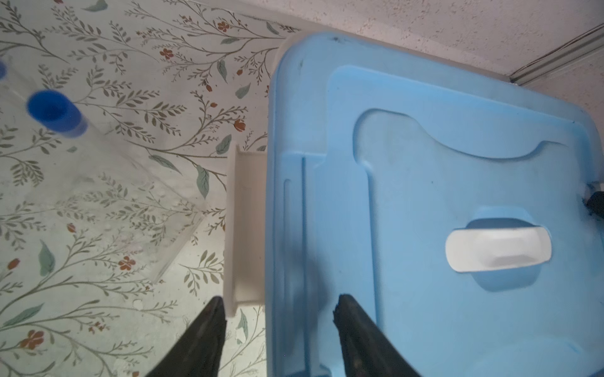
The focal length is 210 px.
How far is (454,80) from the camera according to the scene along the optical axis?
15.0cm

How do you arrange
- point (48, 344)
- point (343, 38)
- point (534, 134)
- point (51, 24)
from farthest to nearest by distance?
point (51, 24), point (48, 344), point (534, 134), point (343, 38)

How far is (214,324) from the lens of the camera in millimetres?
78

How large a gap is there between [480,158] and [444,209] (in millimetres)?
54

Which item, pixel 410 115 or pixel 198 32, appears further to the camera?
pixel 198 32

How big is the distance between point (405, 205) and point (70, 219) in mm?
311

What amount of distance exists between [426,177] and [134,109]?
31.1 cm

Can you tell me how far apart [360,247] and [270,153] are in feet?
0.222

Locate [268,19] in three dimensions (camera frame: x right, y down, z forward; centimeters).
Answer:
(-2.5, -25.8, 34.7)

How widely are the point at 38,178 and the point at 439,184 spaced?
14.34 inches

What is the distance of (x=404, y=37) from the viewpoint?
44.5 cm

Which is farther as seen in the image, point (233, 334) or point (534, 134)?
point (233, 334)

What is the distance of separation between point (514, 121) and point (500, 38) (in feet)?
1.614

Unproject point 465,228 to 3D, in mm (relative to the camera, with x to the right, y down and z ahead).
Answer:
(119, 26, 139)

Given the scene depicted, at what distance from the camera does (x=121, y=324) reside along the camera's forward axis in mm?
219

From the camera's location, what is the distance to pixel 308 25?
0.371 meters

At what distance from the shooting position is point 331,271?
105mm

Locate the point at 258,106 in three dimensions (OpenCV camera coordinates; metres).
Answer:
(-0.037, -0.111, 0.310)

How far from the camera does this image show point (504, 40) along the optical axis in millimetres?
476

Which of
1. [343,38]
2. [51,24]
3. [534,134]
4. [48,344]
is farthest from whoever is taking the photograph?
[51,24]

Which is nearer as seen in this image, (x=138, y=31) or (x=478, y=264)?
(x=478, y=264)

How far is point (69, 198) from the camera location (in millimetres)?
223

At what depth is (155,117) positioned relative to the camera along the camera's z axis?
0.264 meters
